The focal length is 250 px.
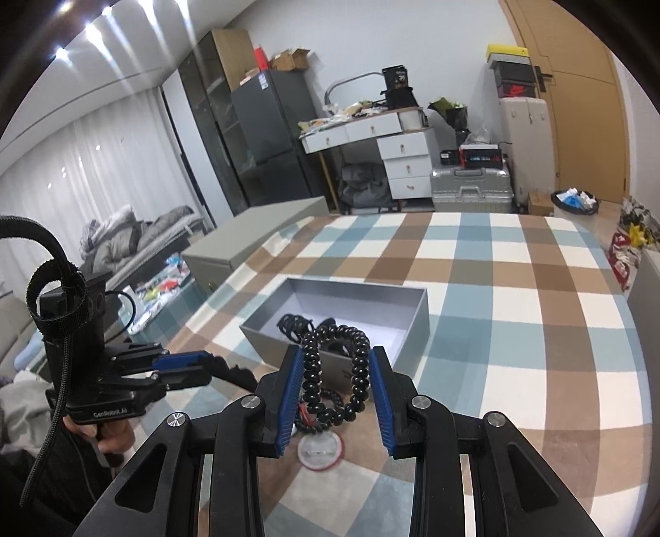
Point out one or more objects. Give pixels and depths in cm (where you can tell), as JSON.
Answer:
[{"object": "grey box lid", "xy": [256, 236], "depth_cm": 60.5}, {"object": "black spiral bracelet", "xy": [336, 372]}]

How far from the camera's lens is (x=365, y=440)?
0.190 metres

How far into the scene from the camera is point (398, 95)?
1.282 meters

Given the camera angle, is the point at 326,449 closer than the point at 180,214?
Yes

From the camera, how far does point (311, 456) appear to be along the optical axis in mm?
187

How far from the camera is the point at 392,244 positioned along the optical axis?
18.18 inches

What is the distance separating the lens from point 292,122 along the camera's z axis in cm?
176.6

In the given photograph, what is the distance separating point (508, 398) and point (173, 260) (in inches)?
53.33

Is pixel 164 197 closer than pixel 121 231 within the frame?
No

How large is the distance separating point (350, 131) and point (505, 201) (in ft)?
3.680

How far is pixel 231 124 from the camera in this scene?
79.51 inches

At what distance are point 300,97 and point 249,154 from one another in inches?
30.28

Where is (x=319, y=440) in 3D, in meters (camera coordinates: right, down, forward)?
(-0.016, 0.138, 0.200)

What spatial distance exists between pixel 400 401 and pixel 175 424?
0.251ft

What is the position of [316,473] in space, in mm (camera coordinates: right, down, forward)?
(-18, 158, 175)

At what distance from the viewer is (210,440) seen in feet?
0.204

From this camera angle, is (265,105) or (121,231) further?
(265,105)

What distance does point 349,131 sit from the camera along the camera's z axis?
1.548 m
